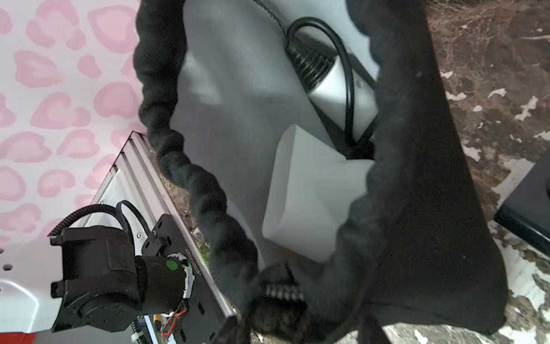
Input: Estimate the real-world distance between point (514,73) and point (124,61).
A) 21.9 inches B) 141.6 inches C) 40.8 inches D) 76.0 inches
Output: A)
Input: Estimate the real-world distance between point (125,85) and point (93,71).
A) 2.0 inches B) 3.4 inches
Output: A)
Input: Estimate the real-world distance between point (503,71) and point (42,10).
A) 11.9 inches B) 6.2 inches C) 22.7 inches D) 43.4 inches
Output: C)
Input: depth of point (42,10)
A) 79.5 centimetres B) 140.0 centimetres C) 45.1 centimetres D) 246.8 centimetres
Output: C)
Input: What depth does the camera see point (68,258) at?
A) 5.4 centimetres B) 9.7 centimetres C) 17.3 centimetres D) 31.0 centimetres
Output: D)
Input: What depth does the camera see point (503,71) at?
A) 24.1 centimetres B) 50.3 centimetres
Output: A)
